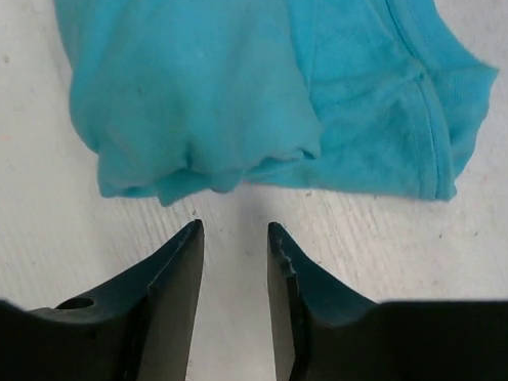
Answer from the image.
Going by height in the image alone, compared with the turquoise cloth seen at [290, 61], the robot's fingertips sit lower.
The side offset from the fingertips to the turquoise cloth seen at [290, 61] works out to 22 mm to the right.
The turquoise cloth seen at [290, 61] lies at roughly 163 mm from the camera.
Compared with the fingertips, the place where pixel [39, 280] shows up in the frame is lower.
